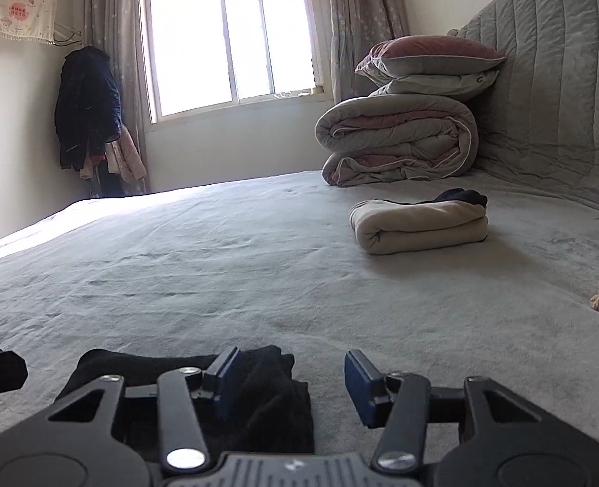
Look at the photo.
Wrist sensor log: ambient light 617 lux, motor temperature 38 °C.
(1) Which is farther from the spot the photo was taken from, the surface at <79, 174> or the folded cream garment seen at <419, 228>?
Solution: surface at <79, 174>
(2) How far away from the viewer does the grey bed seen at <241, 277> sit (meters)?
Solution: 0.456
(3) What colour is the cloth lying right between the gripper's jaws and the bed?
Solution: Black
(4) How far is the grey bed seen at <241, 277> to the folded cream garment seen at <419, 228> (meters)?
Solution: 0.240
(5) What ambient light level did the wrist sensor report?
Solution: 617 lux
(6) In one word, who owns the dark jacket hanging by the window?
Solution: Unknown
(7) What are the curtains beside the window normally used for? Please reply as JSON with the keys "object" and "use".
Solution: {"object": "curtains", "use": "blocking light and giving privacy"}
